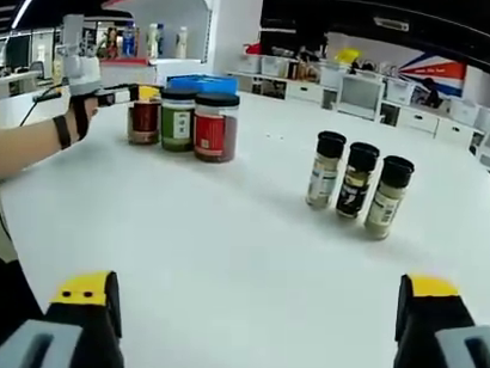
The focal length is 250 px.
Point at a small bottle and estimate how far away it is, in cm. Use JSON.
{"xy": [331, 143], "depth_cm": 32.7}
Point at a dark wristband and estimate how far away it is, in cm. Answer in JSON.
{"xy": [60, 120], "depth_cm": 35.4}
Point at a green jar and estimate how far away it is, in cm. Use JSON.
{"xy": [177, 126], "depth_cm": 47.6}
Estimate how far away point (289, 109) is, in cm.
104.6
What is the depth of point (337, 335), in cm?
17.0
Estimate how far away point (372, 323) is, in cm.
18.0
